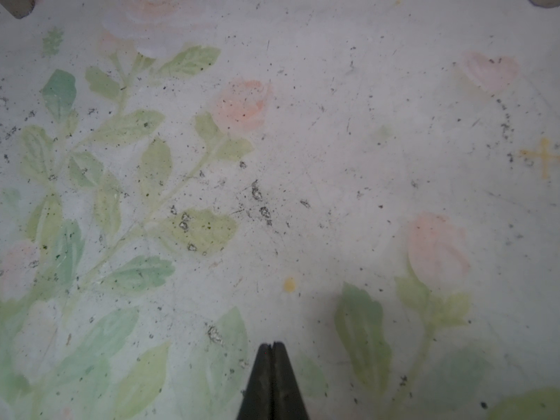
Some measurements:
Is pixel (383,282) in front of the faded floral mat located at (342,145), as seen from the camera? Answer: Yes.
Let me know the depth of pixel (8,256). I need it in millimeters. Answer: The camera is 157 mm from pixel (8,256).
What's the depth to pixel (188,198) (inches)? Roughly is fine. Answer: The depth is 6 in.
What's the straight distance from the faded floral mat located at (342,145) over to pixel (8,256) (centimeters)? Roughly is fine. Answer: 25 cm or so.
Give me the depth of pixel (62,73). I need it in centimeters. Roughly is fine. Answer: Maybe 21 cm.
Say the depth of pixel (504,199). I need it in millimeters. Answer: Around 147 mm.
